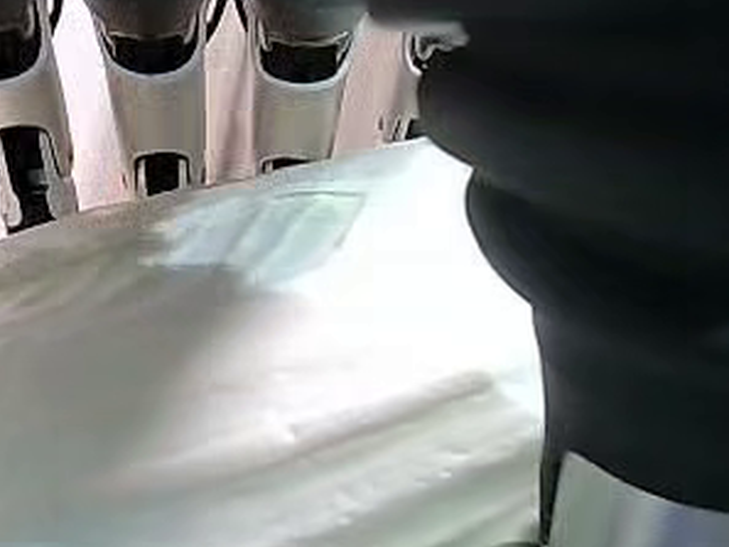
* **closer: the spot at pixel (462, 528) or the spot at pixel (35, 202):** The spot at pixel (462, 528)
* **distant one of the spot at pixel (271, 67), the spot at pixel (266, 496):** The spot at pixel (271, 67)
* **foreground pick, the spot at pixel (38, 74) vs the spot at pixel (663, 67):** The spot at pixel (663, 67)
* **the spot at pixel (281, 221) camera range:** 0.12 meters
